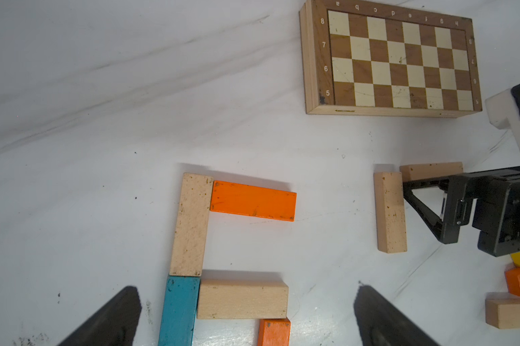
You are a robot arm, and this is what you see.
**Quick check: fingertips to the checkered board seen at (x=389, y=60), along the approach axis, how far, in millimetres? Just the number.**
232

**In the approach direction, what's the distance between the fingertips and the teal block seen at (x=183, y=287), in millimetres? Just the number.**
78

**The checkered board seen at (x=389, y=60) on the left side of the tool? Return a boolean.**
false

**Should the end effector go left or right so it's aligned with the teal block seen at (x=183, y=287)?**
left

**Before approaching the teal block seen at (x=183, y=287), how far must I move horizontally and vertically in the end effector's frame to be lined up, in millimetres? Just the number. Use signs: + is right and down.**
-60, 94

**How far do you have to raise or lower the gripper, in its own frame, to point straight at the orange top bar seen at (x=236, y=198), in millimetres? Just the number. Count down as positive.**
37

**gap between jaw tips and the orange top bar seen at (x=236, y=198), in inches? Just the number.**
5.3

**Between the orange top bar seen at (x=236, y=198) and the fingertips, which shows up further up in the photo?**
the orange top bar seen at (x=236, y=198)

